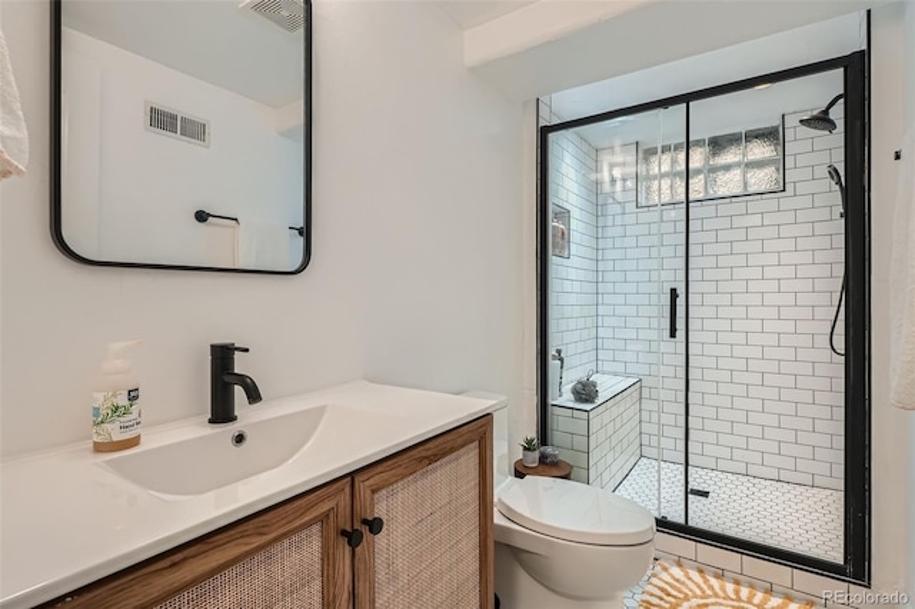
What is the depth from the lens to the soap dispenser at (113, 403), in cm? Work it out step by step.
Edges: (116, 342), (116, 451)
Actual span across the line of sight ≈ 19.3 cm
Span in the image = 451 - 342 = 109 px
Focal length ≈ 460 px
Depth = focal length · actual span / span in the image = 460 · 19.3 / 109 = 81.4 cm
